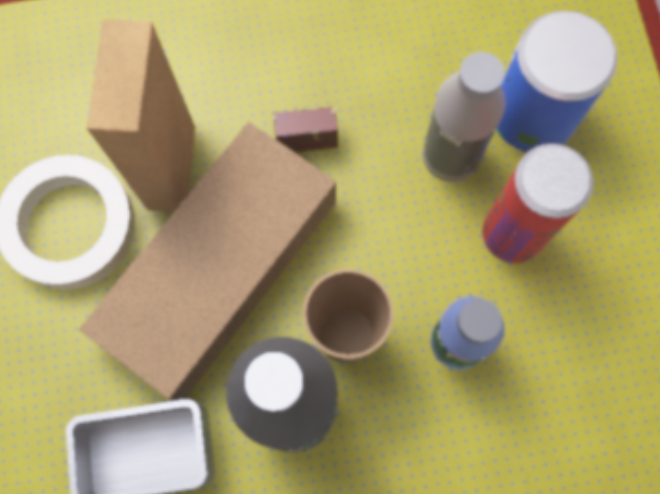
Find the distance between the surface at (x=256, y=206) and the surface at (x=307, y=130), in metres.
0.08 metres
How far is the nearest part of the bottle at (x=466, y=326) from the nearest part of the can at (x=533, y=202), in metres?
0.05 metres
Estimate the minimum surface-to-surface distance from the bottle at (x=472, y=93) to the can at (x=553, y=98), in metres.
0.02 metres
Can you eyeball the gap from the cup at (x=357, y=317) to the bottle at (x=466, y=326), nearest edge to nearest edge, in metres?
0.04 metres
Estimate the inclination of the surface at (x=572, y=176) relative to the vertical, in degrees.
90 degrees
